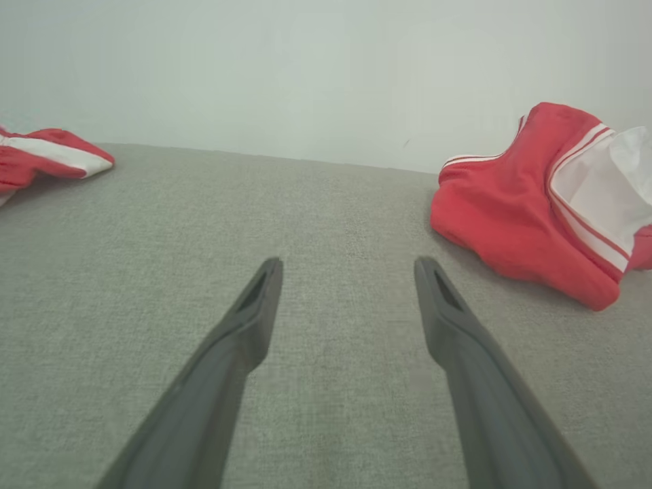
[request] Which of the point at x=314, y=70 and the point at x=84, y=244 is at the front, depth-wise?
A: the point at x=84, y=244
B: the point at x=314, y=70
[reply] A
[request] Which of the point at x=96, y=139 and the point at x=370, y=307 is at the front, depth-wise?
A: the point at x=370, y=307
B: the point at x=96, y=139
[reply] A
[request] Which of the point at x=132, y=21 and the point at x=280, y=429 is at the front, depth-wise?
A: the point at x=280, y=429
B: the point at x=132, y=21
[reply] A
